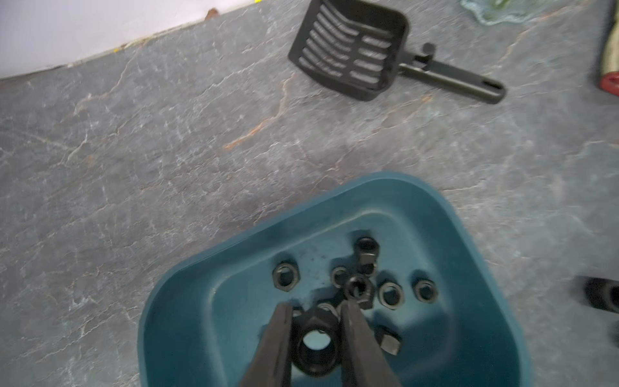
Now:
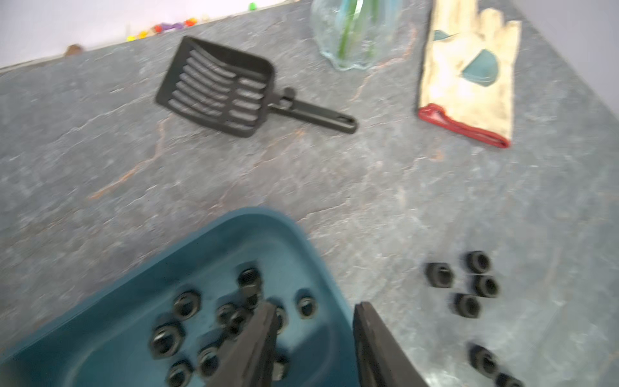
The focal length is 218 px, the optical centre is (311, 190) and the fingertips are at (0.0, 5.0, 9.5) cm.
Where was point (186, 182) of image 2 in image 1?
[304, 142]
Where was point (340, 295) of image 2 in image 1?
[495, 285]
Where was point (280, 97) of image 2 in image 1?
[413, 56]
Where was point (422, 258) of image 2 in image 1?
[581, 269]
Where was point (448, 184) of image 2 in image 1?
out of view
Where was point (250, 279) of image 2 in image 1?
[369, 247]
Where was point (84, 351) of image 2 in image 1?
[221, 276]
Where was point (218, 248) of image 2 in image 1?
[339, 210]
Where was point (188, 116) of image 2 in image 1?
[313, 75]
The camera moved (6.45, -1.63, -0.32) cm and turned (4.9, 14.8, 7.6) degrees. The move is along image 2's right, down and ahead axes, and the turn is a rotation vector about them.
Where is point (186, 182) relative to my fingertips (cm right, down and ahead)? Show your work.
Same point in image 1: (304, 142)
Lens distortion: small
Without the rotation = (304, 142) rotated by (-4.9, -14.8, -7.6) degrees = (241, 165)
Shift in x = 241 - 186 = 55 px
Pixels from centre = 241 - 311 = -70 px
Depth = (focal length × move right - pixels from centre × move ahead) / shift = (218 × 6.45 - (-70) × (-0.32)) / 55 = (1406.1 - 22.4) / 55 = 1383.7 / 55 = 25.2 cm
Right of the camera = (x - centre x) × depth / focal length = (186 - 311) × 25.2 / 218 = -14.4 cm
Down from the camera = (y - centre y) × depth / focal length = (182 - 190) × 25.2 / 218 = -0.9 cm
Offset = (right, down, depth) - fingertips = (-14.4, -0.9, 25.2) - (0.0, 5.0, 9.5) = (-14.4, -5.9, 15.7) cm
Would the fingertips close on that exact spot? no
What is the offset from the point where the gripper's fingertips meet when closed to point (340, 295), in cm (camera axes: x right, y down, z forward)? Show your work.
Same point in image 1: (495, 285)
Lens distortion: small
Without the rotation = (495, 285) rotated by (-4.9, -14.8, -7.6) degrees = (428, 271)
Shift in x = 428 - 340 = 88 px
Pixels from centre = 428 - 311 = 117 px
Depth = (focal length × move right - pixels from centre × move ahead) / shift = (218 × 6.45 - 117 × (-0.32)) / 88 = (1406.1 - (-37.44)) / 88 = 1443.54 / 88 = 16.4 cm
Right of the camera ≈ 2.2 cm
Down from the camera ≈ 7.4 cm
Offset = (right, down, depth) - fingertips = (2.2, 7.4, 16.4) - (0.0, 5.0, 9.5) = (2.2, 2.4, 6.9) cm
Would the fingertips close on that exact spot? no
